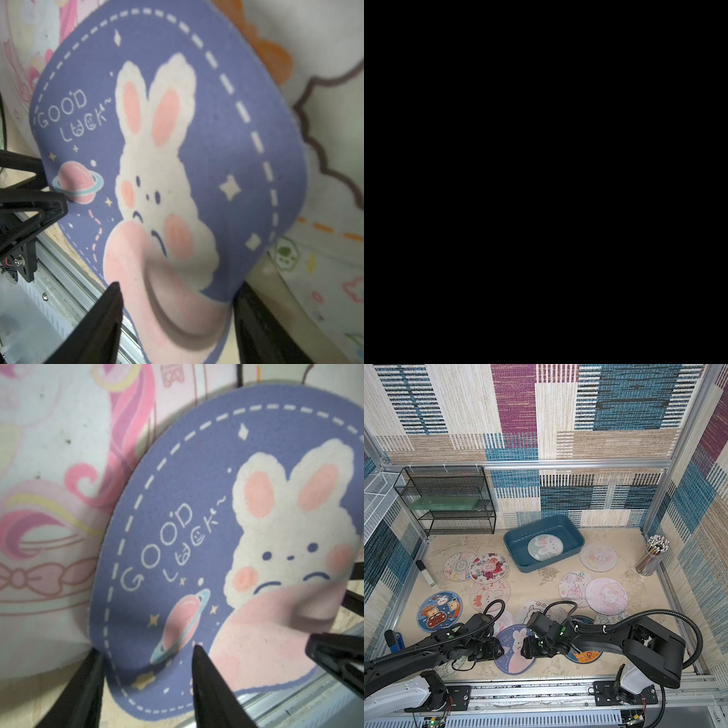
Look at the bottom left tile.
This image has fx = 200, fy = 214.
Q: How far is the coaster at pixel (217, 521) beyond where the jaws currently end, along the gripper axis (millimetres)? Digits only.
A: 21
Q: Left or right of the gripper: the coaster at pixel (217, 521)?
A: right
